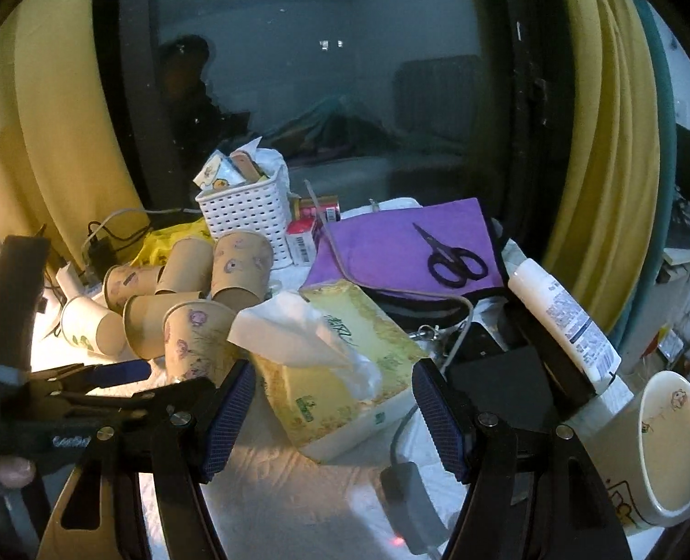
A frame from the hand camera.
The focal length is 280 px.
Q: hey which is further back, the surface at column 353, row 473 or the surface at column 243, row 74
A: the surface at column 243, row 74
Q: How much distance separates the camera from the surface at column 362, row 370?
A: approx. 144 mm
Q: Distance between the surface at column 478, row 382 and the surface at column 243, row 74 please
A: approx. 515 mm
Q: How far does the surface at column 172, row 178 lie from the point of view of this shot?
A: approx. 378 mm
